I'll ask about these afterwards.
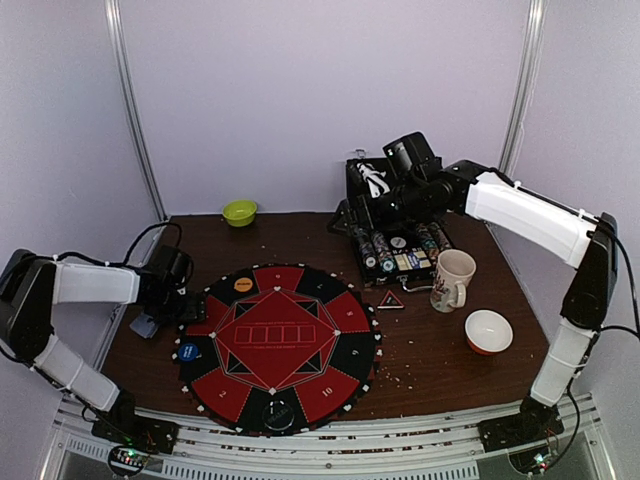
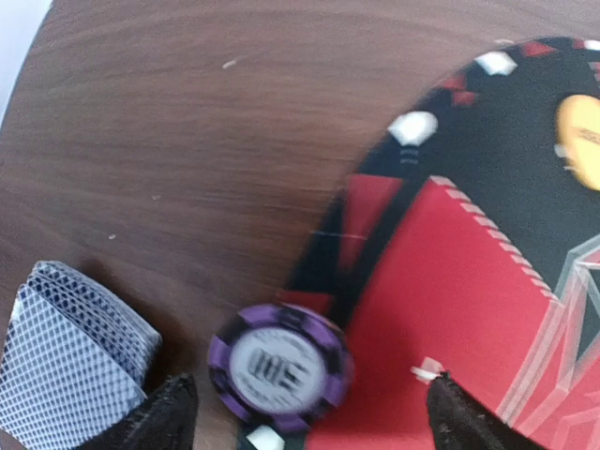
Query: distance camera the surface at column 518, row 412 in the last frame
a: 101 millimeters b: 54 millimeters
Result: a
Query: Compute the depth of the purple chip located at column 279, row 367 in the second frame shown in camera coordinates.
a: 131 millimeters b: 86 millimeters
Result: b
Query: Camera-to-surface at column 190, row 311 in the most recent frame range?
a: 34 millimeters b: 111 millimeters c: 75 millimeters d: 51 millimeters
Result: b
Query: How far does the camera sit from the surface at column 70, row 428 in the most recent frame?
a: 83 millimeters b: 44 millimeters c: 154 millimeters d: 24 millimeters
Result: a
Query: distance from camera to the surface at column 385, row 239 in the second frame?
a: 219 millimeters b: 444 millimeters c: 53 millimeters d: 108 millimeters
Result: d
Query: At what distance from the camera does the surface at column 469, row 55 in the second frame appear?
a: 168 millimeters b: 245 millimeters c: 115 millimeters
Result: c
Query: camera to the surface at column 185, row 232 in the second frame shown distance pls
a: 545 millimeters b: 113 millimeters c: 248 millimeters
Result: b
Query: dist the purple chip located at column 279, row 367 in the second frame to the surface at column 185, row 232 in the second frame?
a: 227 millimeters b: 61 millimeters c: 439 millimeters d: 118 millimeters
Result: b
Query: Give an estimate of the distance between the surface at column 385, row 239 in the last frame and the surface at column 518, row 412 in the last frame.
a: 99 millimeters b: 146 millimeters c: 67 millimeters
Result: a
